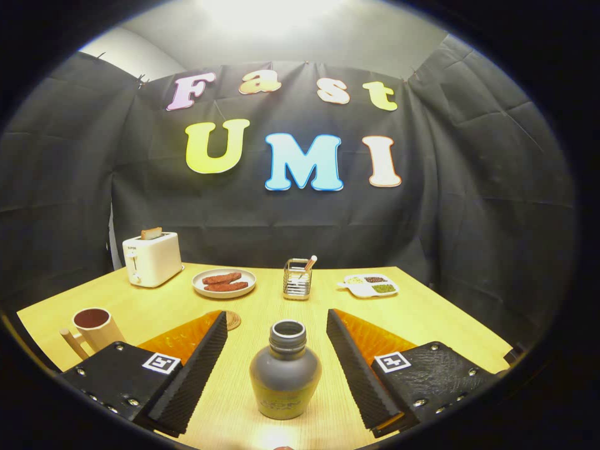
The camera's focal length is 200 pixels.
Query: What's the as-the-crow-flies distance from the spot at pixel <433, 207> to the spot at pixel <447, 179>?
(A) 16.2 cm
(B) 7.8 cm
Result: (A)
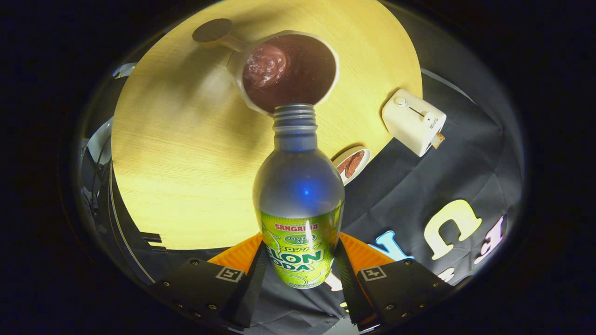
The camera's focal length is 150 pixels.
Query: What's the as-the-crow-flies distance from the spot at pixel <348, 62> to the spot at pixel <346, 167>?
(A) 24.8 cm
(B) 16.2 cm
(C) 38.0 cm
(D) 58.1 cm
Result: (C)
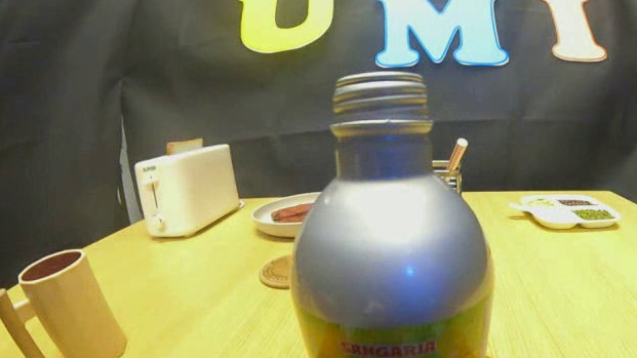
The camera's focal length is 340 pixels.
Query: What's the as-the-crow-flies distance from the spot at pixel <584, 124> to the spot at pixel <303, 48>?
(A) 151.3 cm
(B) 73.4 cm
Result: (B)
